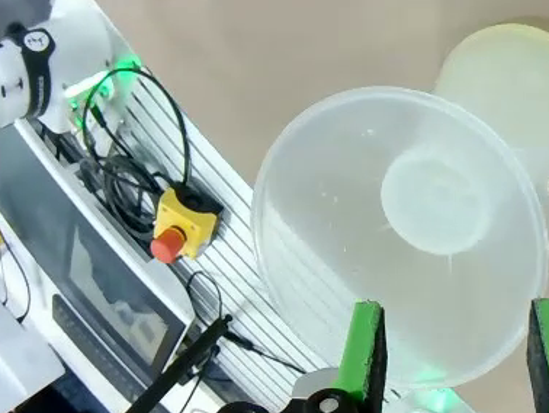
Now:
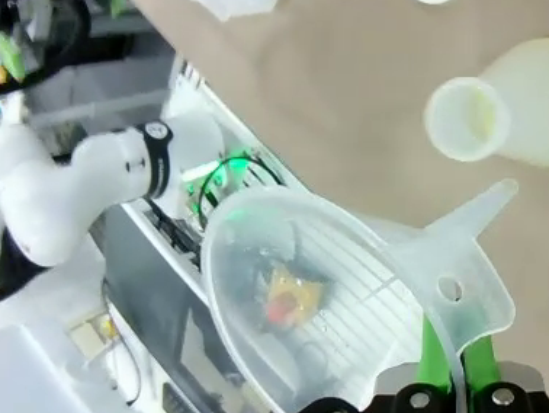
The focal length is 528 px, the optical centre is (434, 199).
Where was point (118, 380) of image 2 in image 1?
[7, 291]
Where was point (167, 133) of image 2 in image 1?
[49, 43]
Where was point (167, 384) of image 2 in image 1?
[57, 296]
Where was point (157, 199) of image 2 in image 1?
[38, 117]
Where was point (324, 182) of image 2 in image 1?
[225, 135]
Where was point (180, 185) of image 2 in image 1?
[63, 101]
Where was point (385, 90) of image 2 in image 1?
[307, 41]
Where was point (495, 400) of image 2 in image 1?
on the gripper
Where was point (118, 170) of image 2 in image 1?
out of view
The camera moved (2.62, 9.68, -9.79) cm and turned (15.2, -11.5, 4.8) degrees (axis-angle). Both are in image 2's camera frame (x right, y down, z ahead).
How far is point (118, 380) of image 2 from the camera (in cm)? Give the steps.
Match in image 1: (7, 291)
Lens distortion: too large to triangulate
Depth ≈ 107.6 cm
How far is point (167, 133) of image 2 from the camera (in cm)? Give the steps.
Match in image 1: (49, 43)
Lens distortion: too large to triangulate
Depth ≈ 75.5 cm
